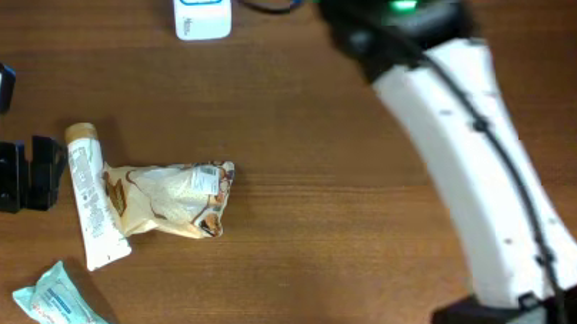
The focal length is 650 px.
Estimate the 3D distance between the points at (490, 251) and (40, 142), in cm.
37.5
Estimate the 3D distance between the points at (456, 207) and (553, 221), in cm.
6.1
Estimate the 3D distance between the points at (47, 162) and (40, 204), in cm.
4.0
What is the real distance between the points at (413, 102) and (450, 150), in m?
0.04
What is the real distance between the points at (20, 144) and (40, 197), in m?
0.05
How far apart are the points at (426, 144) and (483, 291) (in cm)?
11.0
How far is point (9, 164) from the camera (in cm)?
56.4
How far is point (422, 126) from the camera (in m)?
0.46
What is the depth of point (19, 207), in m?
0.57
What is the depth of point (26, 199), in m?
0.59
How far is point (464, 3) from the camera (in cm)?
45.3
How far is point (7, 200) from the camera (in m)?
0.57
